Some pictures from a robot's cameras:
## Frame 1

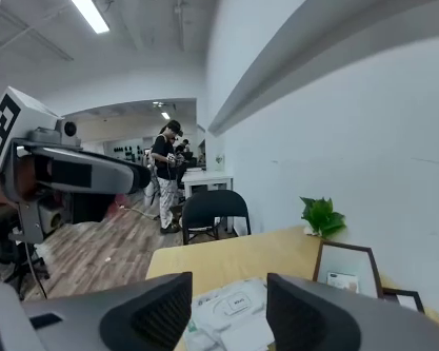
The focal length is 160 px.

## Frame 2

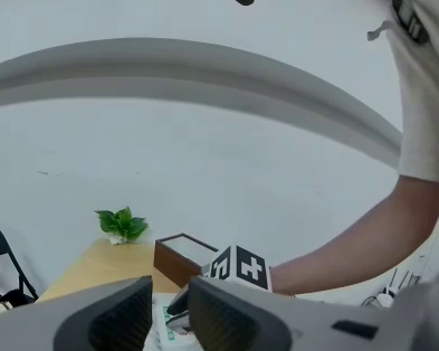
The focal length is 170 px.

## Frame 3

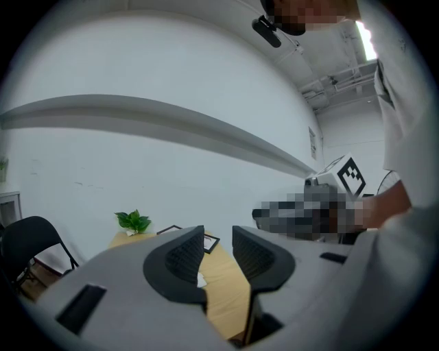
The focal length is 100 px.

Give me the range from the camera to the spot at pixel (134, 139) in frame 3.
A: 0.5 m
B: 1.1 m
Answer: A
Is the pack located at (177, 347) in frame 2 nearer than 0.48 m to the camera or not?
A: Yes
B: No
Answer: A
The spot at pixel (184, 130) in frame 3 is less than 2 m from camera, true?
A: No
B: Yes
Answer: B
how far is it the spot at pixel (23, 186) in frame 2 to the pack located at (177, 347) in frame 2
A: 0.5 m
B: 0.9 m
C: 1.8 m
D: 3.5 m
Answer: B
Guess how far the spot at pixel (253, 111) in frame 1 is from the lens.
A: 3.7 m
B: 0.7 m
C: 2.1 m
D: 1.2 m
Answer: D
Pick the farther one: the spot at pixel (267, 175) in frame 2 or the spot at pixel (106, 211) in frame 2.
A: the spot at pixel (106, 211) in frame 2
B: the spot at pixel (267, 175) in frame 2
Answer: B
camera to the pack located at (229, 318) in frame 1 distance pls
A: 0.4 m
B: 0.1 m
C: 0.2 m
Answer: C
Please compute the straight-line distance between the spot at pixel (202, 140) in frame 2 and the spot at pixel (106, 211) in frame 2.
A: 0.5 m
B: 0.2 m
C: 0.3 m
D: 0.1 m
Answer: A
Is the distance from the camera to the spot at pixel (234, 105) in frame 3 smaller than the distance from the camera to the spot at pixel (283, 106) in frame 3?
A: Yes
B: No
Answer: A
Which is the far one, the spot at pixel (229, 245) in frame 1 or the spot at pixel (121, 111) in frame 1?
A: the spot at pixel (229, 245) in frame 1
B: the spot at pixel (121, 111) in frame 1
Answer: B
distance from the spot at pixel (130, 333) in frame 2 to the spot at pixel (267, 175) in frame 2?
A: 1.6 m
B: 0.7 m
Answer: B
